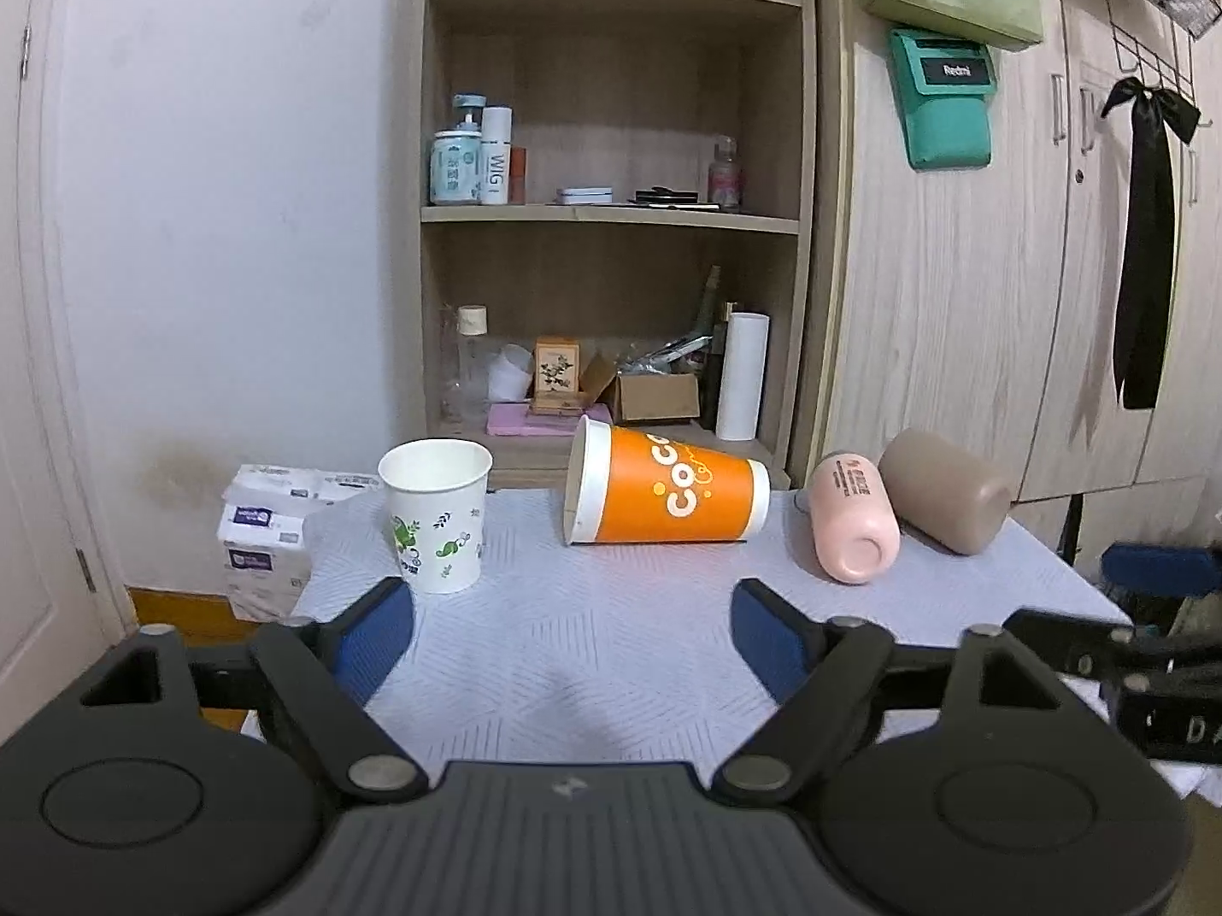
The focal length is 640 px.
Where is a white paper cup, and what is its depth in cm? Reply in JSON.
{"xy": [436, 513], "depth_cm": 35.6}
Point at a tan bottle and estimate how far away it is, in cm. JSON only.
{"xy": [947, 502], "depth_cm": 42.2}
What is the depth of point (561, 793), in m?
0.06
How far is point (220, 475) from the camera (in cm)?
116.1
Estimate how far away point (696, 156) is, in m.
0.93
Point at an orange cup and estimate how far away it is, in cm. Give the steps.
Location: (673, 496)
Edges: (666, 438), (666, 543)
Apparent size = 543 - 438 = 105 px
Real size ≈ 7.2 cm
Distance = focal length × real size / apparent size = 640 × 7.2 / 105 = 43.9 cm
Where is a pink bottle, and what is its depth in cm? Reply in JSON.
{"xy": [854, 530], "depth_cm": 38.0}
